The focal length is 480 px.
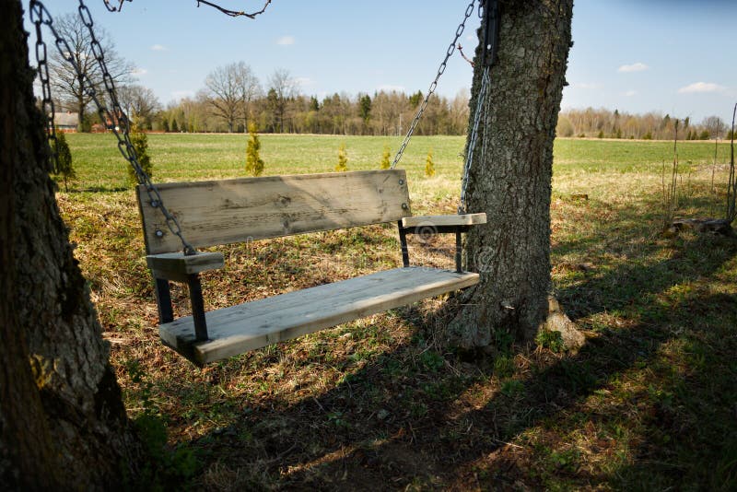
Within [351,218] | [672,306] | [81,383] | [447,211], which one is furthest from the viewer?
[447,211]

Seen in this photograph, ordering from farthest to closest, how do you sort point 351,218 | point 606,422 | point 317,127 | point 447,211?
point 317,127, point 447,211, point 351,218, point 606,422

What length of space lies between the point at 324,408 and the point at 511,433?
3.44 ft

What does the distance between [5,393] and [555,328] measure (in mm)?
3063

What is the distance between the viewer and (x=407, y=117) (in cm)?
7275

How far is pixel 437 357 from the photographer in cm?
323

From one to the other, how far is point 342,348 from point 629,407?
6.00 feet

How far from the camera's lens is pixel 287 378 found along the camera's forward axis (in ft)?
10.1

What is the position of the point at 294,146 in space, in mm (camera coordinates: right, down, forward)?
(-6447, -8609, 41312)

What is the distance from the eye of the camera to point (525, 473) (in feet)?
7.43

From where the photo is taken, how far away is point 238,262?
479cm

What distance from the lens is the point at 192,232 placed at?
2.37 m

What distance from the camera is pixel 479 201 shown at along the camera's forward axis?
128 inches

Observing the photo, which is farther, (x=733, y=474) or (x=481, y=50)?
(x=481, y=50)

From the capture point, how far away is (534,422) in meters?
2.62

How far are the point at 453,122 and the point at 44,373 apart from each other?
2988 inches

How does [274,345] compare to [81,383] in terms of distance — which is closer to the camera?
[81,383]

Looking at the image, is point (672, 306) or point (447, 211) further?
point (447, 211)

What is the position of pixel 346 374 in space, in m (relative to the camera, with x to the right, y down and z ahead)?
(-0.14, 0.84, 3.11)

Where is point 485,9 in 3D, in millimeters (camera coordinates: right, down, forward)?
(743, -1495, 3006)

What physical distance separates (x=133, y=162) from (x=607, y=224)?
7612 mm

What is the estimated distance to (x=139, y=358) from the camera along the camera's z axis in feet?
10.5

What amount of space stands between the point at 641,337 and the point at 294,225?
2683 millimetres
